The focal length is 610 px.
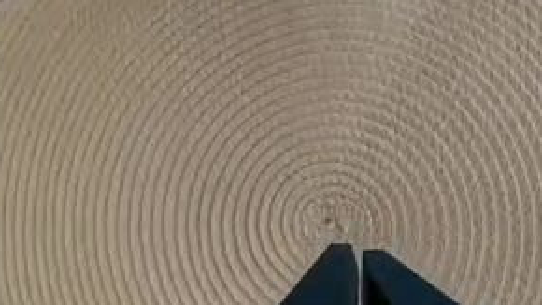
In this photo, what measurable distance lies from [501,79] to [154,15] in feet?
0.53

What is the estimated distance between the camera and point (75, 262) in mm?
284

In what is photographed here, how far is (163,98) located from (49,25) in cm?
6.7

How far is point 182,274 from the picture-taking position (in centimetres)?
27.6

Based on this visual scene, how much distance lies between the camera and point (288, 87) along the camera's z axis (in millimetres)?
275

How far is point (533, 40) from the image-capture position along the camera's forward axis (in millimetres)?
260

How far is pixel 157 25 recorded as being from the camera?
0.29 meters

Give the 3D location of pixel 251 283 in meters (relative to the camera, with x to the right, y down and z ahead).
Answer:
(-0.008, 0.059, 0.270)

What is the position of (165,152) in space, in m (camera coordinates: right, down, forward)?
(-0.048, 0.000, 0.282)

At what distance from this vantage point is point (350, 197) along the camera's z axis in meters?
0.27

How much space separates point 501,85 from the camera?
0.26m

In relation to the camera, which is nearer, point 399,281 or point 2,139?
point 399,281

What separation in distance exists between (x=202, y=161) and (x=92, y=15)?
0.289 feet

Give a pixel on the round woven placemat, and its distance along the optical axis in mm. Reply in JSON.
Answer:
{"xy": [359, 113], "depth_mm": 269}

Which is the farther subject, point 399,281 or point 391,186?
point 391,186

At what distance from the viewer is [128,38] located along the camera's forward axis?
28.9 centimetres

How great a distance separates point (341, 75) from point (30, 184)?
15.4cm
